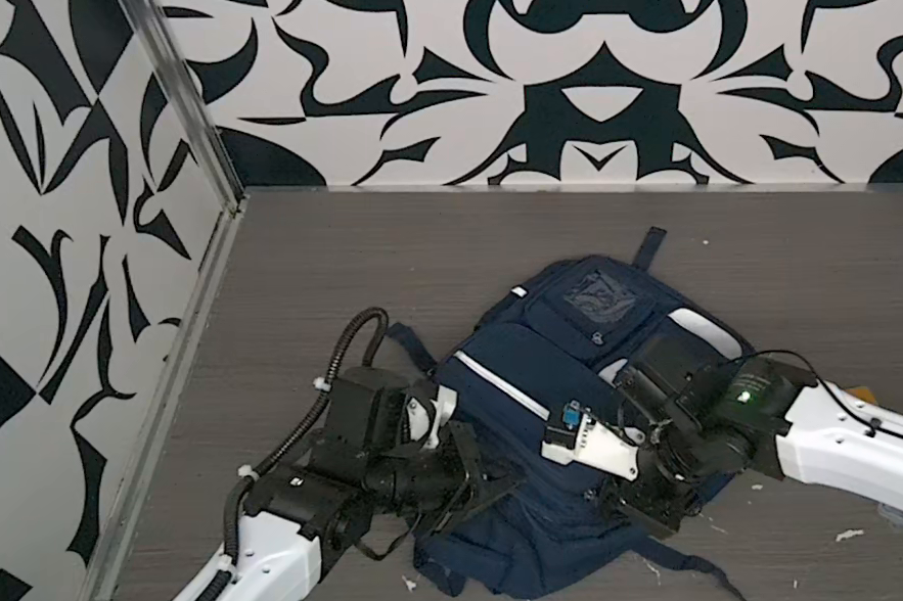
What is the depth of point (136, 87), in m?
1.055
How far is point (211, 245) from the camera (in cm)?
124.7
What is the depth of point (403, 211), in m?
1.255
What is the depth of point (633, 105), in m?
1.177
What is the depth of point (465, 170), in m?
1.269
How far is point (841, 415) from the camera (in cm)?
54.9
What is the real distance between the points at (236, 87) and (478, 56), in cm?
36.3
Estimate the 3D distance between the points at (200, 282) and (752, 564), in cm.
89.8
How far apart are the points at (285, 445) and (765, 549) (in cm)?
54.5
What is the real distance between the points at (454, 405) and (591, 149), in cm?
57.5
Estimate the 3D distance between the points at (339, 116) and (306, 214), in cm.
17.8
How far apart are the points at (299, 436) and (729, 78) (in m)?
0.799
